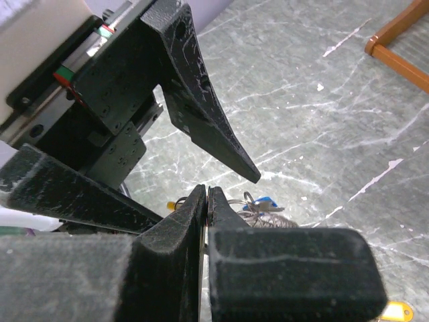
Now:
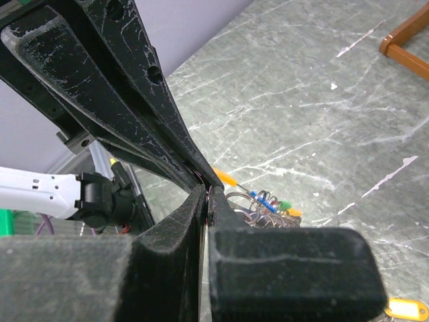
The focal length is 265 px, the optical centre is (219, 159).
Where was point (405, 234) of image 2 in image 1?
[391, 237]
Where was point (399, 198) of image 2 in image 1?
[384, 202]
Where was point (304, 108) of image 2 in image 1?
[291, 110]
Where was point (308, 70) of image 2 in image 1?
[294, 70]
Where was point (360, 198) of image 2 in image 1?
[348, 201]
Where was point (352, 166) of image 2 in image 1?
[339, 170]
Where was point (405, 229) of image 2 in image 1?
[391, 232]
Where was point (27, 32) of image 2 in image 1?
moved
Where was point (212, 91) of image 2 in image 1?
hidden
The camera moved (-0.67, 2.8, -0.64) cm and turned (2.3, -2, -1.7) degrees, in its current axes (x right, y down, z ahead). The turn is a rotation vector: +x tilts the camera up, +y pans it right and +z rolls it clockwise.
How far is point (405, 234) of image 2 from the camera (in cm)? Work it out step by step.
In image 1: (391, 237)
Lens distortion: small
With the camera's turn undone = (391, 237) rotated by (-2.3, 2, 1.7) degrees = (404, 256)
Disparity in y = 256 - 234 = 22 px
Pixels from centre = 256 - 159 = 97 px
Depth = (focal length × move down - pixels from centre × move ahead) / disparity = (265 × 2.8 - 97 × (-0.64)) / 22 = (742 - (-62.08)) / 22 = 804.08 / 22 = 36.5 cm
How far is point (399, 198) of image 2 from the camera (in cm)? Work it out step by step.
In image 1: (384, 202)
Lens distortion: small
With the camera's turn undone = (384, 202) rotated by (-2.3, 2, 1.7) degrees = (397, 219)
Disparity in y = 219 - 198 = 21 px
Pixels from centre = 219 - 159 = 60 px
Depth = (focal length × move down - pixels from centre × move ahead) / disparity = (265 × 2.8 - 60 × (-0.64)) / 21 = (742 - (-38.4)) / 21 = 780.4 / 21 = 37.2 cm
